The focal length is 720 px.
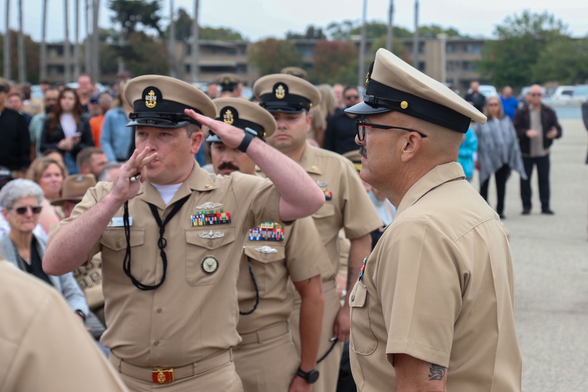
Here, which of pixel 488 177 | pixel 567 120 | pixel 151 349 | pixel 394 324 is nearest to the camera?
pixel 394 324

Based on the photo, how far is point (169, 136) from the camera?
10.6 feet

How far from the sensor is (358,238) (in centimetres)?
457

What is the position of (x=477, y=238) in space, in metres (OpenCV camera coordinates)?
(0.54, 0.13, 2.12)

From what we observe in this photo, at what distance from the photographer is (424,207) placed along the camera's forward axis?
214cm

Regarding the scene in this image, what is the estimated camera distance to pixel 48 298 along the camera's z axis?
123cm

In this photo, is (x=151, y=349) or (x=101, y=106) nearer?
(x=151, y=349)

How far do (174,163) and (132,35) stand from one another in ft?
217

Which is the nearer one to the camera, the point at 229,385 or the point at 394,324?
the point at 394,324

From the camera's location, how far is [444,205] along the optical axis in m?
2.15

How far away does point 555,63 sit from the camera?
7900 centimetres

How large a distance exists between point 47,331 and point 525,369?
530 cm

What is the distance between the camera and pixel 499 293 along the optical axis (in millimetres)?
2105

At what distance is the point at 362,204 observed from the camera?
180 inches

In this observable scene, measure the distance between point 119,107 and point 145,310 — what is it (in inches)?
273

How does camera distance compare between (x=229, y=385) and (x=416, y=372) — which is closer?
(x=416, y=372)

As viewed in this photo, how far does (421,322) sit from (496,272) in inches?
11.7

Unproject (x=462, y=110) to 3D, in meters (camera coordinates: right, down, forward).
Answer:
(0.53, -0.27, 2.25)

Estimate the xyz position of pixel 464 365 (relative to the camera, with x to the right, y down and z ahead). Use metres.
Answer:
(0.50, 0.50, 2.10)

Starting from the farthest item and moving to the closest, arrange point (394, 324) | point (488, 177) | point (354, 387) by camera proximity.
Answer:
1. point (488, 177)
2. point (354, 387)
3. point (394, 324)

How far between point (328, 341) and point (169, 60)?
6370cm

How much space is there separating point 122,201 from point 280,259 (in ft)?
3.98

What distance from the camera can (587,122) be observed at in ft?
38.1
